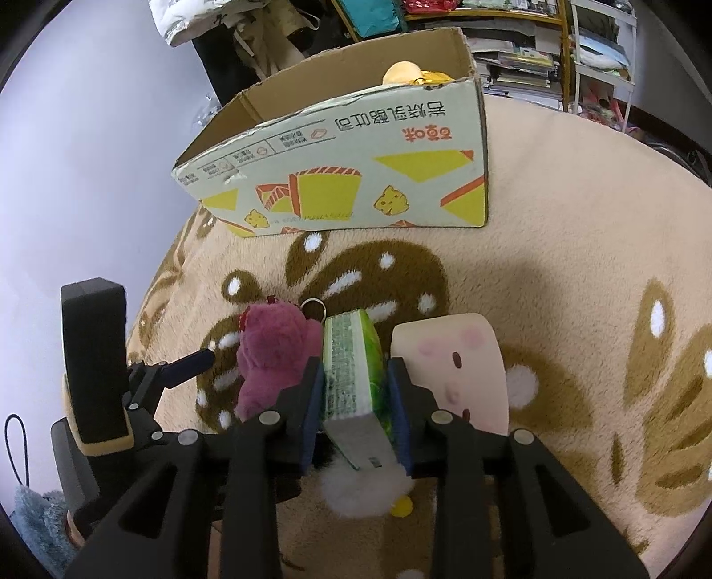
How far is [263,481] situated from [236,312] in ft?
0.717

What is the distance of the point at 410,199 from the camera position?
6.75 inches

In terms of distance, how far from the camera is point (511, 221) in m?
0.174

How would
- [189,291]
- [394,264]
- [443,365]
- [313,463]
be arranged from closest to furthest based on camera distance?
[443,365] < [313,463] < [394,264] < [189,291]

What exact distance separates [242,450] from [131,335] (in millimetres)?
481

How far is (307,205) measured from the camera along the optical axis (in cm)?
20.2

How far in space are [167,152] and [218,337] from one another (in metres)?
1.062

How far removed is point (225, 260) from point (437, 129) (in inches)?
9.84

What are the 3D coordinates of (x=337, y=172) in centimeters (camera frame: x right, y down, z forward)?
(-1.2, -7.8, 16.1)

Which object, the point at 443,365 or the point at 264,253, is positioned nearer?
the point at 443,365

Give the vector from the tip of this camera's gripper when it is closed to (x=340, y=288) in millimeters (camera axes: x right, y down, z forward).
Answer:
(-13, -42, 81)

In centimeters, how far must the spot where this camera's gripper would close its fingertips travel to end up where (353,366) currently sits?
1.9

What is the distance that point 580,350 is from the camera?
127 millimetres

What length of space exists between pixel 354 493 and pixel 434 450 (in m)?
0.086

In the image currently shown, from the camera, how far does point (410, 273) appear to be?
192 millimetres

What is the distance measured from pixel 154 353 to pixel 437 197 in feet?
1.242

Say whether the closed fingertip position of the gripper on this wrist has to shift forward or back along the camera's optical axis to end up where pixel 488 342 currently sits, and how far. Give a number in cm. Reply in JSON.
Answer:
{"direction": "back", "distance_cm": 2.3}

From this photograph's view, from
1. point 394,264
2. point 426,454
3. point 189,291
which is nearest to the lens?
point 426,454

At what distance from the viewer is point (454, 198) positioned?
0.525ft

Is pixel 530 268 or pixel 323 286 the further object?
pixel 323 286

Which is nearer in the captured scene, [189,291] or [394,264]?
[394,264]

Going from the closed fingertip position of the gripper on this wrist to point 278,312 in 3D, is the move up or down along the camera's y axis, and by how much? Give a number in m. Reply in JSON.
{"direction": "up", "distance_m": 0.026}

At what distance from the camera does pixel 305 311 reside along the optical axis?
216mm

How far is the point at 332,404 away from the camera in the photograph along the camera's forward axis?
9.8 cm

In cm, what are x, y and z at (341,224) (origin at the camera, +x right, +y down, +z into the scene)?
(-1.1, -5.8, 21.7)

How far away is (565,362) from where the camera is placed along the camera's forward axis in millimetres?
129

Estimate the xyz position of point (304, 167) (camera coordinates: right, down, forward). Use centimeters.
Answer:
(-3.3, -8.2, 16.1)
